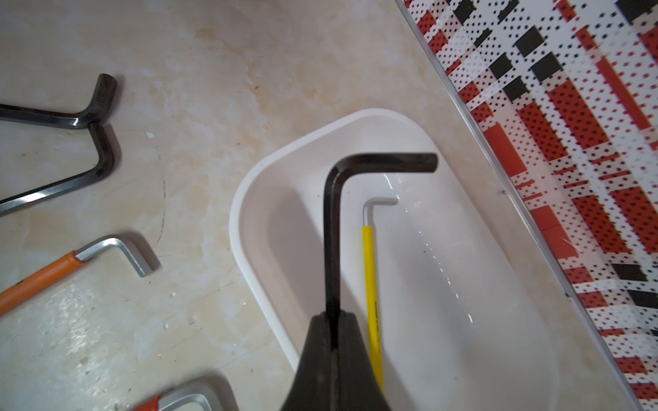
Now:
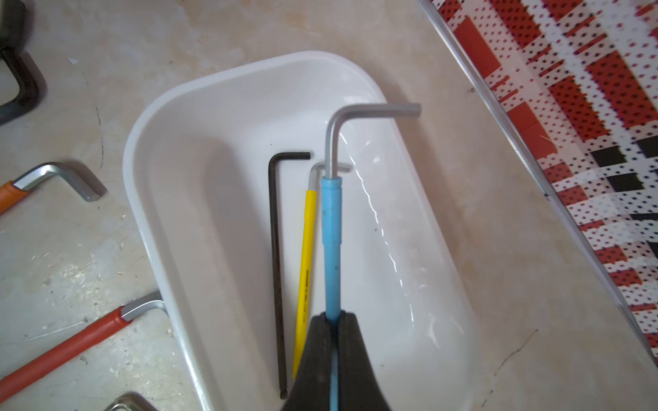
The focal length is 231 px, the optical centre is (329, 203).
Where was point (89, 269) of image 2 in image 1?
[130, 349]
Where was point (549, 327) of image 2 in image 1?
out of view
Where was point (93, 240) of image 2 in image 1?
[140, 318]
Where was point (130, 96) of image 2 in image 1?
[196, 171]
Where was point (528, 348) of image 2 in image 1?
out of view
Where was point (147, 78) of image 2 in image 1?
[214, 156]
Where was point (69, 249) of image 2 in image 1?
[114, 326]
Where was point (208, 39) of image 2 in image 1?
[272, 125]
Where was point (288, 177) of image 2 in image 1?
hidden
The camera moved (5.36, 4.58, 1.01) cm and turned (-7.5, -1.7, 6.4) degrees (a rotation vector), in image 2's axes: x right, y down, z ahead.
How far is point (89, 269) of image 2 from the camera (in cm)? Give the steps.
Match in image 1: (130, 349)
Lens distortion: small, but non-square pixels can throw off triangulation
Depth ≈ 17.6 cm
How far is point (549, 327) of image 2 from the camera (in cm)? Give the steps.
Match in image 1: out of view, so can't triangulate
Depth ≈ 25.0 cm
